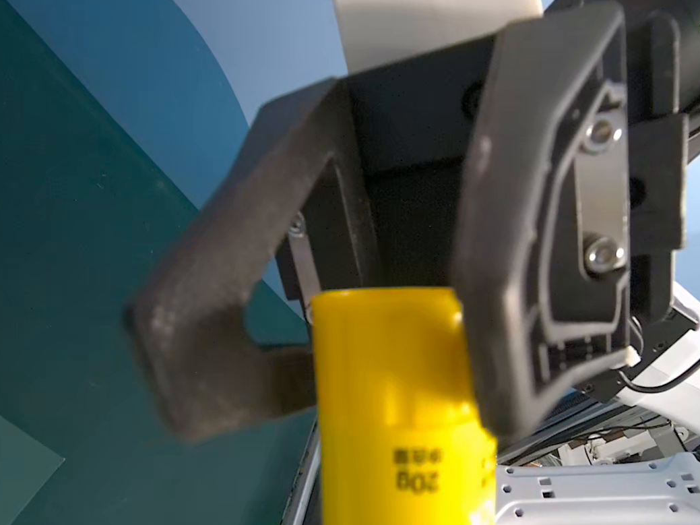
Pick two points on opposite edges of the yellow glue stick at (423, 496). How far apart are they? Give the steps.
Actual size ≈ 2.7 cm
Opposite edges: (322, 501), (494, 494)
Size in the image = √((494 - 322)² + (501 - 494)²) = 172 px
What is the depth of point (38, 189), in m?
0.338
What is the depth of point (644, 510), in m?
0.336
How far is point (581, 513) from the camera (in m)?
0.334
